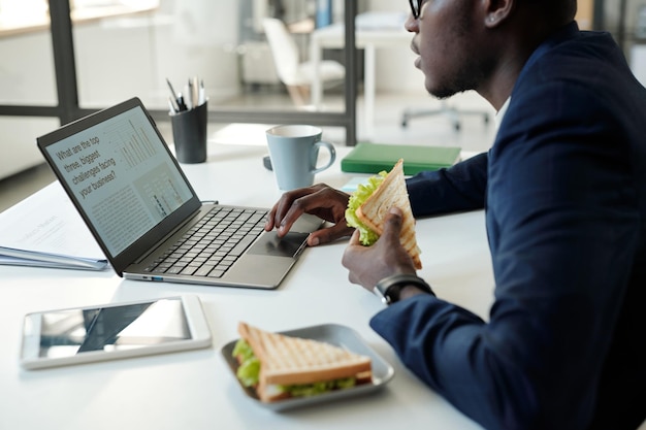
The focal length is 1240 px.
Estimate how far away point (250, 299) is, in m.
1.425
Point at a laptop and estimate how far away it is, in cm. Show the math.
Location: (162, 206)
Opposite edges: (46, 134), (280, 283)
Size in pixels = √((280 − 46)² + (283 − 134)²) = 277 px
Actual size ≈ 34.9 cm
Distance = focal length × actual size / size in pixels = 1240 × 34.9 / 277 = 156.2 cm
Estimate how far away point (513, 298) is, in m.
1.144
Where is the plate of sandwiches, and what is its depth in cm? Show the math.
Location: (303, 365)
Opposite edges: (227, 363), (392, 369)
Size in pixels = √((392 − 227)² + (369 − 363)²) = 165 px
Actual size ≈ 15.9 cm
Distance = focal length × actual size / size in pixels = 1240 × 15.9 / 165 = 119.5 cm
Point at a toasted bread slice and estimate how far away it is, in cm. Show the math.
Location: (299, 361)
Opposite edges: (254, 353), (370, 370)
Size in pixels = √((370 − 254)² + (370 − 353)²) = 117 px
Actual size ≈ 11.3 cm
Distance = focal length × actual size / size in pixels = 1240 × 11.3 / 117 = 119.8 cm
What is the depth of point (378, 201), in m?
1.487
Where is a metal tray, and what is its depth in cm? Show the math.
Location: (332, 338)
Opposite edges: (233, 375), (388, 363)
Size in pixels = √((388 − 233)² + (375 − 363)²) = 155 px
Actual size ≈ 16.0 cm
Distance = focal length × actual size / size in pixels = 1240 × 16.0 / 155 = 128.0 cm
